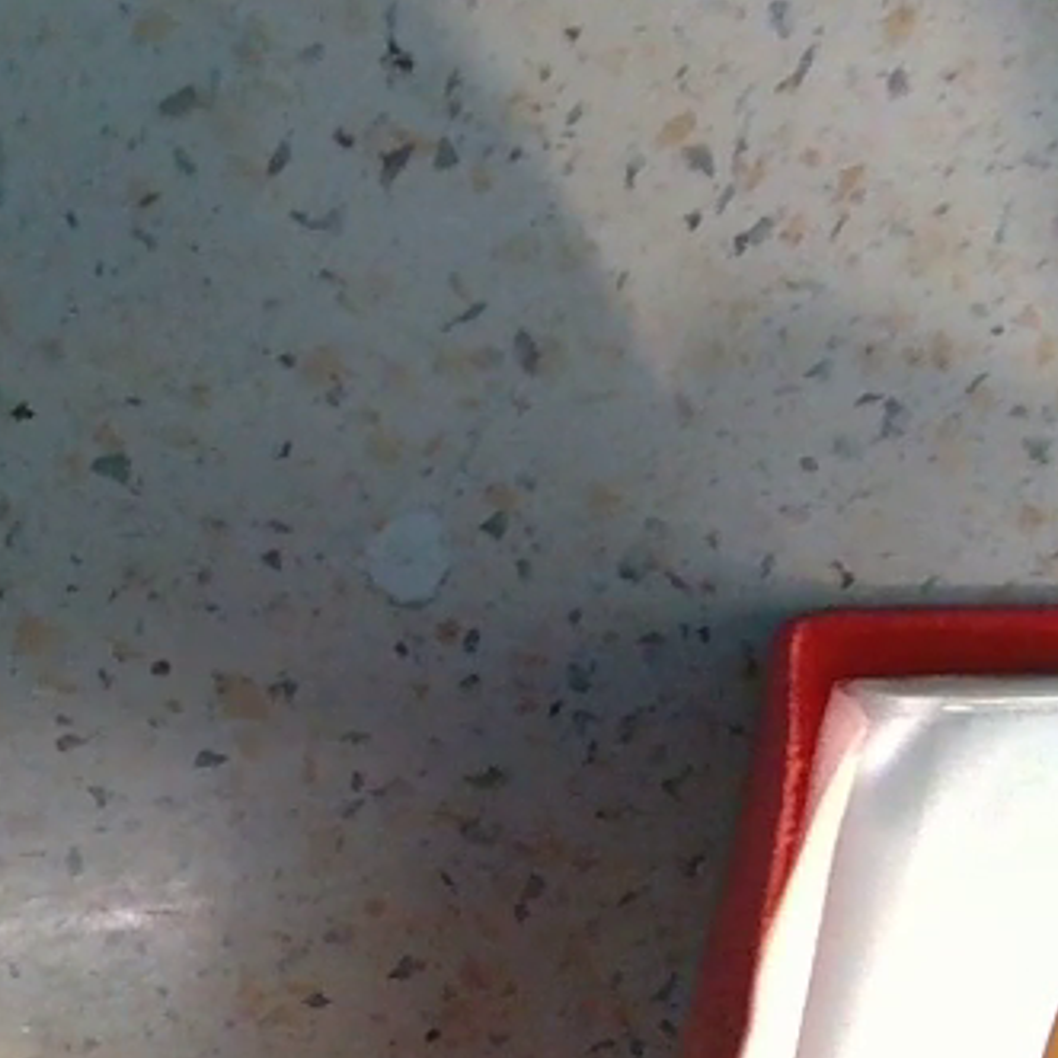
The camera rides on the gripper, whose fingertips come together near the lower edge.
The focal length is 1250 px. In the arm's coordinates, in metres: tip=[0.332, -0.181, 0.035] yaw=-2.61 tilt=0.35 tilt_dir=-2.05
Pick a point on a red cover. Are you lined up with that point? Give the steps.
Red cover: at (890, 644)
Where the gripper would land: (345, 895)
Error right in the image ≈ 0.055 m
Error up in the image ≈ 0.020 m
Image right, in the arm's axes = (cos(yaw), sin(yaw)) = (cos(-2.61), sin(-2.61)) = (-0.862, -0.507)
Image up, in the arm's axes = (-sin(yaw), cos(yaw)) = (0.507, -0.862)
Move = error right × image right + error up × image up = 0.055 × (-0.862, -0.507) + 0.020 × (0.507, -0.862) = (-0.037, -0.045) m
Target = tip + move = (0.332, -0.181) + (-0.037, -0.045) = (0.295, -0.226) m
Length of the move = √((-0.037)² + (-0.045)²) = 0.058 m
Lined up (within 0.02 m)? 0.058 ≥ 0.02, so no
